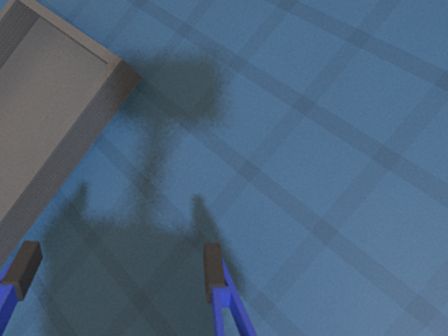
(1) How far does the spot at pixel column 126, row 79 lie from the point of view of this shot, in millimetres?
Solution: 219
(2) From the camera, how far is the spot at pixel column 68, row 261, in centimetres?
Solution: 22.0
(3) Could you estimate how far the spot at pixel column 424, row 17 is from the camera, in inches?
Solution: 7.7
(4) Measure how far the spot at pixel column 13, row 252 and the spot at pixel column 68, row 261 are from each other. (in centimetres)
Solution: 4.8
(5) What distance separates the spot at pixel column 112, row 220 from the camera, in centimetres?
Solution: 21.7
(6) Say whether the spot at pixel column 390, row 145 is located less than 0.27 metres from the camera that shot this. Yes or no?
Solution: yes
